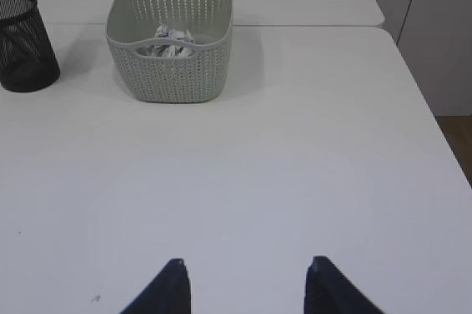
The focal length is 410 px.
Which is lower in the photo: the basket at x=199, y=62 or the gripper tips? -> the gripper tips
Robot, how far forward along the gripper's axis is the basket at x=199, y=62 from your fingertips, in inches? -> 16.0
